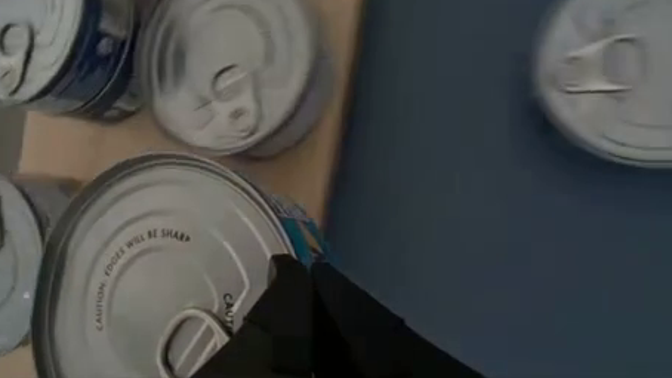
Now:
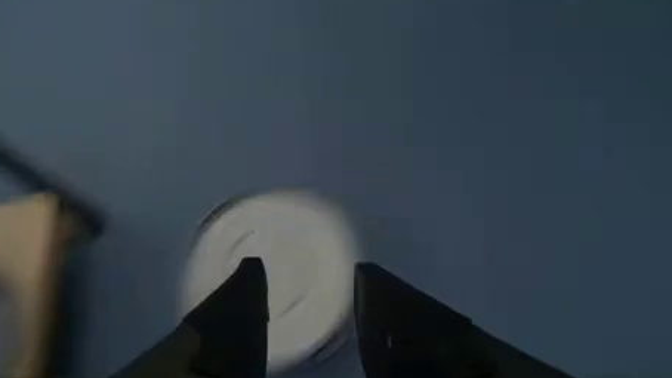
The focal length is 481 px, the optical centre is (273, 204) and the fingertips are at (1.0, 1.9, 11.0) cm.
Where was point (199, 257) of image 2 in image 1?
[572, 12]
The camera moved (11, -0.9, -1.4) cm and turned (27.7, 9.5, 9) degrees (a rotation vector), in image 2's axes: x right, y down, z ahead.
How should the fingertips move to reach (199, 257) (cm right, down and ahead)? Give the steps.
Same point in image 1: (572, 12)
Lens distortion: small
Corrected for the turn = (572, 12) rotated by (-27.7, -9.5, -9) degrees = (441, 227)
Parallax in x = 441 - 199 = 242 px
Pixels from centre = 441 - 273 = 168 px
Depth = (focal length · move right - pixels from centre · move ahead) / parallax = (481 · 11 - 168 · (-1.4)) / 242 = (5291 - (-235.2)) / 242 = 5526.2 / 242 = 22.8 cm
Right of the camera = (x - centre x) · depth / focal length = (199 - 273) · 22.8 / 481 = -3.5 cm
Down from the camera = (y - centre y) · depth / focal length = (257 - 204) · 22.8 / 481 = 2.5 cm
From the fingertips = (right, down, depth) - fingertips = (-3.5, 2.5, 22.8) - (1.0, 1.9, 11.0) = (-4.5, 0.6, 11.8) cm
Is that point where the fingertips would close? no
